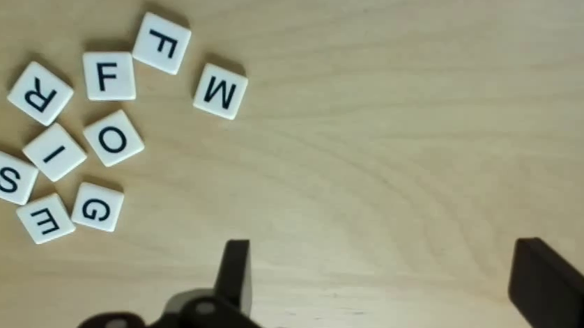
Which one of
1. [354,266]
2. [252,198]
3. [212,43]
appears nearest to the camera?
[212,43]

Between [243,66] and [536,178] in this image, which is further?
[536,178]

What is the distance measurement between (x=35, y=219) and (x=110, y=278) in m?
0.043

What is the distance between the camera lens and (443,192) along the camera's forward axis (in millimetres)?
250

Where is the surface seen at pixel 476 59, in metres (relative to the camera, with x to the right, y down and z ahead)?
(0.081, -0.046, 0.230)

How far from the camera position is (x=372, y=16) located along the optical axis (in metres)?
0.218

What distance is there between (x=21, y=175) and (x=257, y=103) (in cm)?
10.4

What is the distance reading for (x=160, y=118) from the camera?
21.9cm

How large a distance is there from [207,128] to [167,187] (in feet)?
0.108

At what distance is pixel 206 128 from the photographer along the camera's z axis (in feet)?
0.731

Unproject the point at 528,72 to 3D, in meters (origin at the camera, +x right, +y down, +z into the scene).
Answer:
(0.107, -0.041, 0.236)

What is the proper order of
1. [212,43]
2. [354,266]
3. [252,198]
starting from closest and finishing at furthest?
[212,43], [252,198], [354,266]

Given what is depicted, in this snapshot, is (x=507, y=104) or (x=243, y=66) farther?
(x=507, y=104)

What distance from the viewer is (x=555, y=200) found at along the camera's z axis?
0.260 meters

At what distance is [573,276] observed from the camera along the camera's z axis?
130 millimetres

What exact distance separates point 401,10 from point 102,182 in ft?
0.486

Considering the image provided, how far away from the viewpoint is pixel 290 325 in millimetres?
263

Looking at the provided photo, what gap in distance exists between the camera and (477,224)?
259 millimetres

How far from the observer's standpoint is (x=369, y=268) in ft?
0.847

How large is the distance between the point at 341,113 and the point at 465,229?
0.299ft

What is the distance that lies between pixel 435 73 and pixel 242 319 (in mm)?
159

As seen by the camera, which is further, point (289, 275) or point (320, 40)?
point (289, 275)

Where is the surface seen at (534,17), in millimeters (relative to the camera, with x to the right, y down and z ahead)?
(105, -63, 227)
